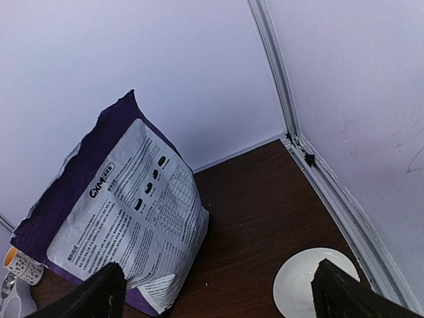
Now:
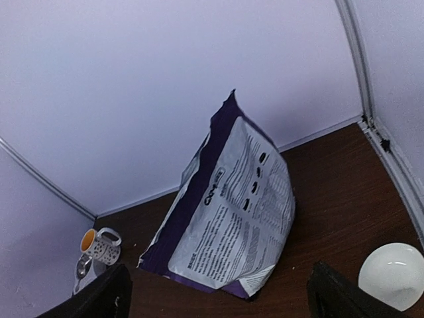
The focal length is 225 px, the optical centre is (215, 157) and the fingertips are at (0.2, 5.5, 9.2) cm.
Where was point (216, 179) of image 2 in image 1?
[105, 173]
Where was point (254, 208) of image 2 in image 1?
[148, 209]
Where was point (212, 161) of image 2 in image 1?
[100, 154]
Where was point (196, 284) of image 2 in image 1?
[76, 279]
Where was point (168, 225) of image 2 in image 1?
[45, 204]
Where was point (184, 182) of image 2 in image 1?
[63, 164]
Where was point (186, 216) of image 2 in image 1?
[67, 202]
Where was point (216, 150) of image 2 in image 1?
[106, 144]
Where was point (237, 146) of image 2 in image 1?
[131, 145]
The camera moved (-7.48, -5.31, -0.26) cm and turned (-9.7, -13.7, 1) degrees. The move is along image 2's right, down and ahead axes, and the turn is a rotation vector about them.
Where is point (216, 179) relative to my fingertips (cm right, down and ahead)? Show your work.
Same point in image 1: (105, 173)
Lens distortion: too large to triangulate
Estimated depth ~ 28.7 cm
Right of the camera = (x - centre x) * depth / focal length = (216 - 215) * 28.7 / 225 = 0.1 cm
Down from the camera = (y - centre y) * depth / focal length = (179 - 157) * 28.7 / 225 = 2.8 cm
From the fingertips = (right, down, depth) - fingertips = (0.1, 2.8, 28.7) - (0.2, 5.5, 9.2) = (-0.1, -2.7, 19.5) cm
Between the fingers? no
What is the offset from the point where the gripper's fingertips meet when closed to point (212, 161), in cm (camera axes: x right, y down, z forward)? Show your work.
Same point in image 1: (100, 154)
Lens distortion: too large to triangulate
Estimated depth ~ 28.1 cm
Right of the camera = (x - centre x) * depth / focal length = (212 - 215) * 28.1 / 225 = -0.4 cm
Down from the camera = (y - centre y) * depth / focal length = (161 - 157) * 28.1 / 225 = 0.5 cm
From the fingertips = (right, down, depth) - fingertips = (-0.4, 0.5, 28.1) - (0.2, 5.5, 9.2) = (-0.6, -5.0, 18.9) cm
Between the fingers? no
